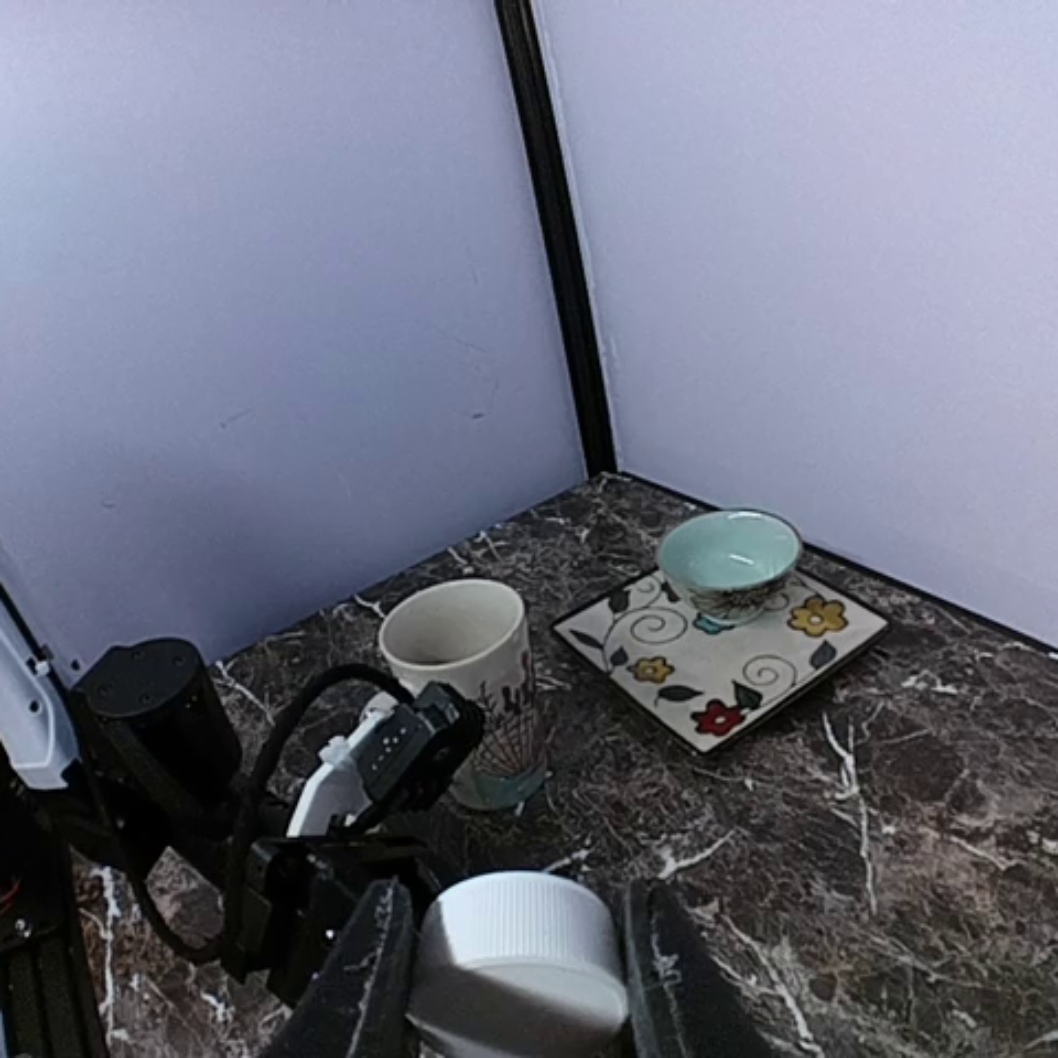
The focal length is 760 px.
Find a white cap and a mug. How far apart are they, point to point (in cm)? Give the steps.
White cap: at (519, 975), depth ≈ 7.7 cm
Mug: at (459, 633), depth ≈ 50.2 cm
Gap in the image plane ≈ 4.2 cm
Depth gap = 50.2 - 7.7 = 42.5 cm
Distance = √(gap in the image plane² + depth gap²) = √(4.2² + 42.5²) = 42.7 cm
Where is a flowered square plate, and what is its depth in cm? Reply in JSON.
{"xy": [708, 677], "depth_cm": 55.3}
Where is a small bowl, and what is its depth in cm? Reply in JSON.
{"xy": [724, 560], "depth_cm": 62.5}
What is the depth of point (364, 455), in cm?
80.5
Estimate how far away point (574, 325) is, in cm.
88.4
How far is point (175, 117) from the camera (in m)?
0.586
